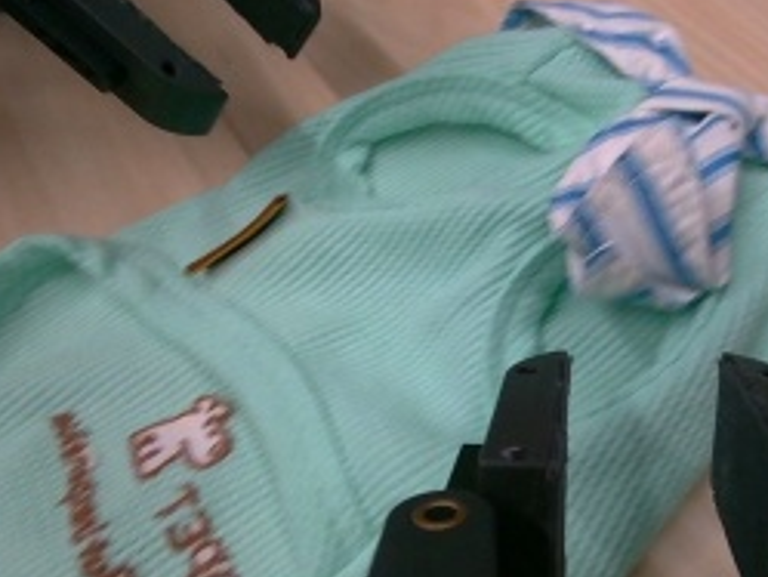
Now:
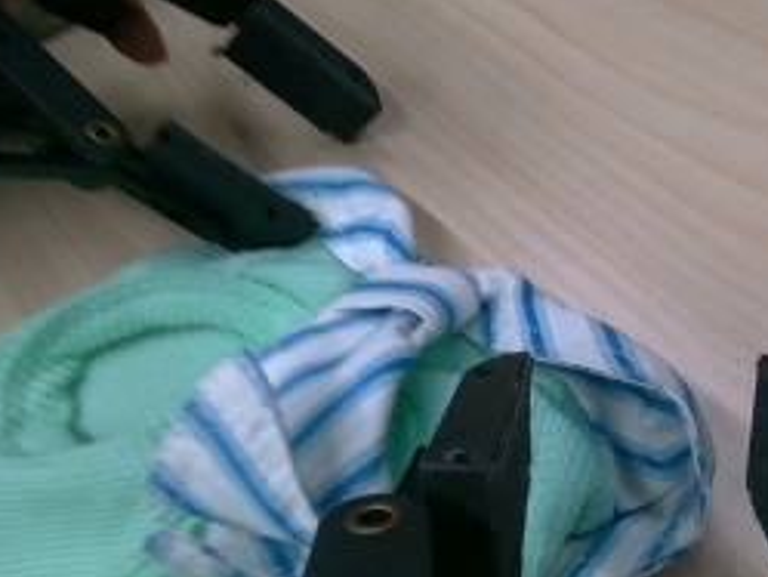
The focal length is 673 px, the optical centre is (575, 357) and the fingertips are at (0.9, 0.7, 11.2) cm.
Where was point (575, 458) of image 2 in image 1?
out of view
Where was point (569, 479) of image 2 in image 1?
out of view
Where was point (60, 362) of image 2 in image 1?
[355, 146]
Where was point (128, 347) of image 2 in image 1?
[411, 138]
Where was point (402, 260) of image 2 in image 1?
[683, 75]
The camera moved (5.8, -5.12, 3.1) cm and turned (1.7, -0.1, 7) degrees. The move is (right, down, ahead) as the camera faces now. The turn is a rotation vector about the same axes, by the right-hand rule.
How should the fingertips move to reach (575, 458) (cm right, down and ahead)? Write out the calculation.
Same point in image 1: out of view, so can't triangulate
Depth ≈ 11.3 cm
Right of the camera = (x - centre x) × depth / focal length = (575 - 575) × 11.3 / 673 = 0.0 cm
Down from the camera = (y - centre y) × depth / focal length = (458 - 357) × 11.3 / 673 = 1.7 cm
Offset = (right, down, depth) - fingertips = (0.0, 1.7, 11.3) - (0.9, 0.7, 11.2) = (-0.9, 1.0, 0.1) cm
Between the fingers? maybe
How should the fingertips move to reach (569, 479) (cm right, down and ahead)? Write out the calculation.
Same point in image 1: out of view, so can't triangulate
Depth ≈ 11.0 cm
Right of the camera = (x - centre x) × depth / focal length = (569 - 575) × 11.0 / 673 = -0.1 cm
Down from the camera = (y - centre y) × depth / focal length = (479 - 357) × 11.0 / 673 = 2.0 cm
Offset = (right, down, depth) - fingertips = (-0.1, 2.0, 11.0) - (0.9, 0.7, 11.2) = (-1.0, 1.3, -0.2) cm
Between the fingers? maybe
